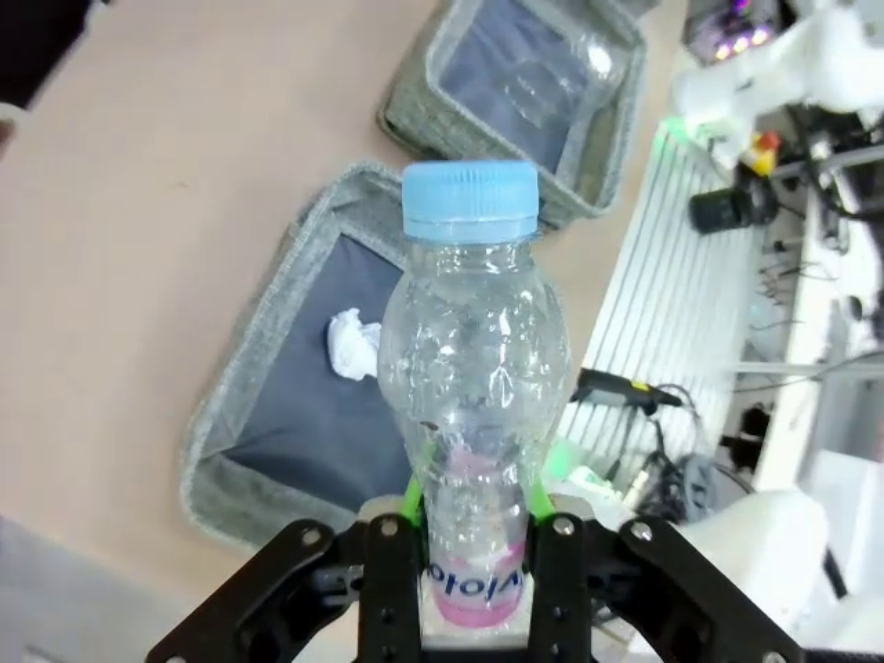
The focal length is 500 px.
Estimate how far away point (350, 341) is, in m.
0.384
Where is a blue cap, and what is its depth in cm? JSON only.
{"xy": [456, 200], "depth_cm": 9.8}
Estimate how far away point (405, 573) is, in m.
0.095
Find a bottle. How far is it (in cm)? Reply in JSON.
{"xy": [474, 339], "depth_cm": 10.0}
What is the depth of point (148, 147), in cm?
33.8
